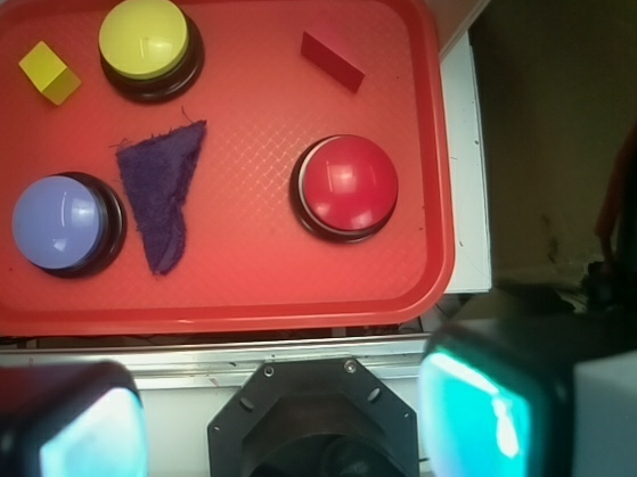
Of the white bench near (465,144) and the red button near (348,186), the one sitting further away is the white bench.
